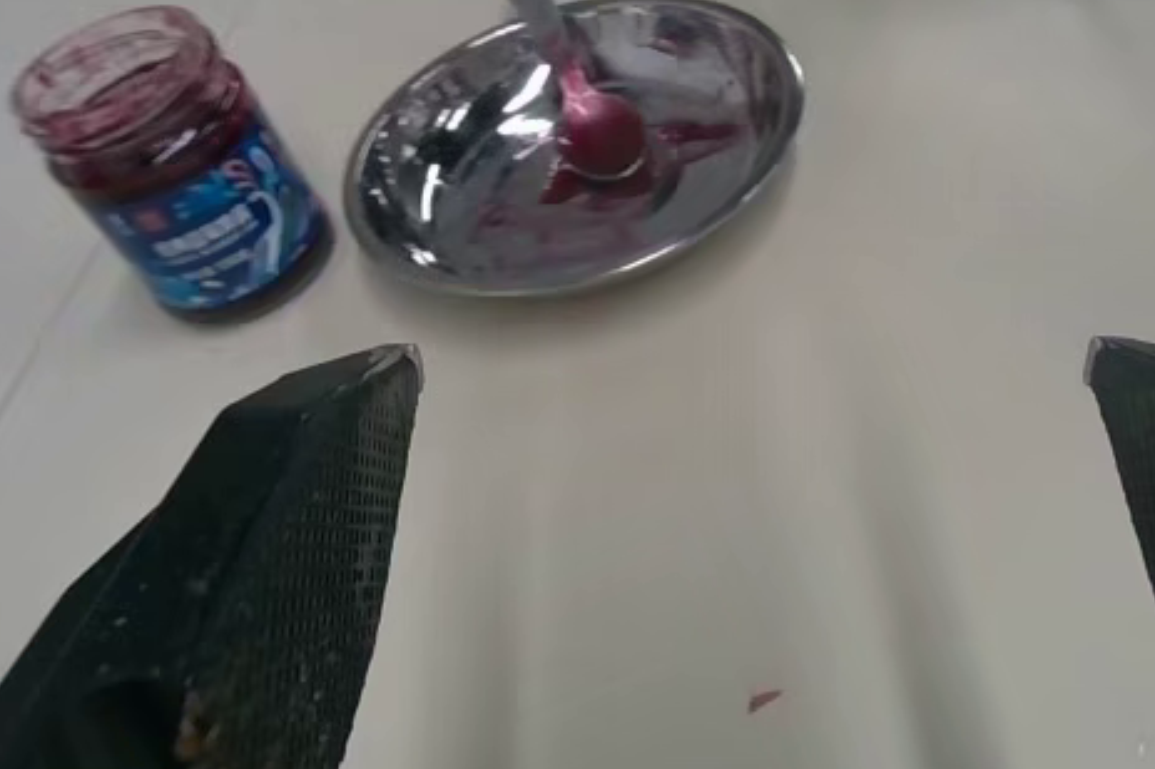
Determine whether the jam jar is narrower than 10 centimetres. Yes.
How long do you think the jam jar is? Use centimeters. Lengthwise, the jam jar comes in at around 9.1 centimetres.
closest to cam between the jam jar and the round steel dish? Of the two, the jam jar and the round steel dish, the one nearest the camera is the jam jar.
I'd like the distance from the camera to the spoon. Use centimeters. From where the picture was taken, the spoon is about 30.2 centimetres away.
